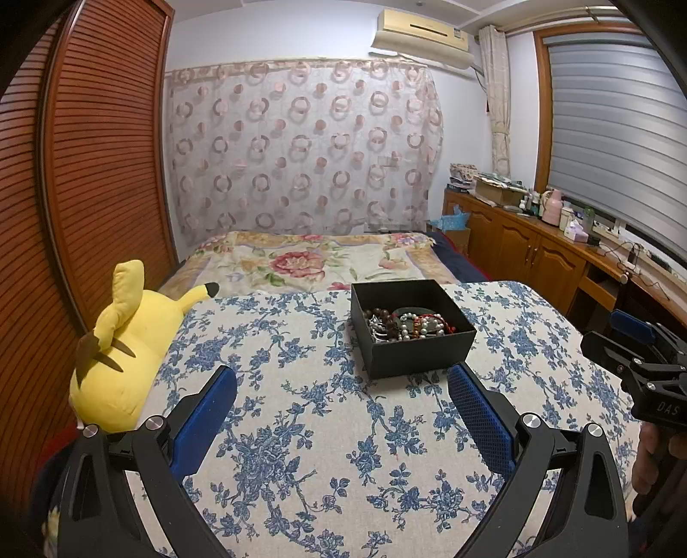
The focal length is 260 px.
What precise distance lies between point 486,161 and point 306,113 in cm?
164.7

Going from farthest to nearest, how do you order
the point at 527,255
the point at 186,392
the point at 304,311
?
1. the point at 527,255
2. the point at 304,311
3. the point at 186,392

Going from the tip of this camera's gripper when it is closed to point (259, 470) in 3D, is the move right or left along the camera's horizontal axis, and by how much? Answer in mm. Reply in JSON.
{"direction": "left", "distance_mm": 75}

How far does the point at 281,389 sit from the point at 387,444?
0.129 meters

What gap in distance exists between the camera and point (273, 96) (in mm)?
1585

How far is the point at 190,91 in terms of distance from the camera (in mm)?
1385

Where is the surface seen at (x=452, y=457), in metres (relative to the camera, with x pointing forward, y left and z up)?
(0.200, -0.104, -0.158)

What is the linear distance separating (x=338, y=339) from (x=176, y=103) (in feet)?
7.654

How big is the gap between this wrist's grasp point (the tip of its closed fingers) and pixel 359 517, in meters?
0.151

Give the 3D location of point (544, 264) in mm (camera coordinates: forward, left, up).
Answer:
(1205, -1171, 163)

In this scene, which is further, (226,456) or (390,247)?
(390,247)

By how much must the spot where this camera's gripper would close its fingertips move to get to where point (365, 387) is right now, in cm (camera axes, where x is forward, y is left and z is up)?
(15.1, -2.5, -7.2)

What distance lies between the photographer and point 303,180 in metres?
1.979

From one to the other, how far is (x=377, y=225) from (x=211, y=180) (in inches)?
58.28

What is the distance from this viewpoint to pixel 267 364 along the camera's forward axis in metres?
0.308

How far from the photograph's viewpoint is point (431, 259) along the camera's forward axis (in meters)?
1.307

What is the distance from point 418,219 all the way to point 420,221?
30 mm

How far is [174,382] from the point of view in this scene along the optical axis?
265mm

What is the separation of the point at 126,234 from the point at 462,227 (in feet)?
7.025

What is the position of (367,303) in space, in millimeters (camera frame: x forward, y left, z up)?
(380, -35, -17)

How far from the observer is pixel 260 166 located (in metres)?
1.856

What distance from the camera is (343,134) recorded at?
1842mm

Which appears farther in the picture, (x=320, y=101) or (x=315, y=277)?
(x=320, y=101)

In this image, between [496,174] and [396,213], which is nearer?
[496,174]

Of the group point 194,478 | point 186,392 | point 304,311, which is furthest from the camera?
point 304,311

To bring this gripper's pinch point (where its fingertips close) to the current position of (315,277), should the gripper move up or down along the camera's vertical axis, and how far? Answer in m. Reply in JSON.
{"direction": "up", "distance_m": 0.096}

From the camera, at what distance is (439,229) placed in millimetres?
1925
